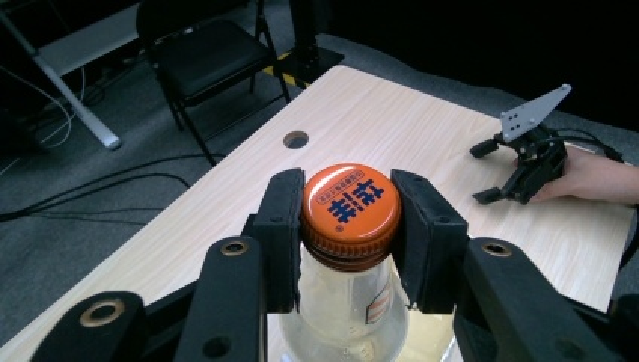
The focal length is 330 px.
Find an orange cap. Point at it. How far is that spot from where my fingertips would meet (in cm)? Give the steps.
Where the fingertips would meet: at (347, 202), depth ~ 11.4 cm
Orange cap: at (351, 207), depth ~ 8.9 cm
Forward = object depth - fingertip depth = 8.9 - 11.4 = -2.5 cm
Right of the fingertips ~ -0.1 cm
Down from the fingertips ~ 0.0 cm
Total distance = sqrt(forward**2 + right**2 + down**2) = sqrt((-2.5)**2 + (-0.1)**2 + 0.0**2) = 2.5 cm
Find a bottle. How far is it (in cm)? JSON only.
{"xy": [344, 276], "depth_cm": 9.3}
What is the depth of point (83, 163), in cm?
154.5
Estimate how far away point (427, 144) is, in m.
0.587
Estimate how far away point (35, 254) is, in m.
1.271
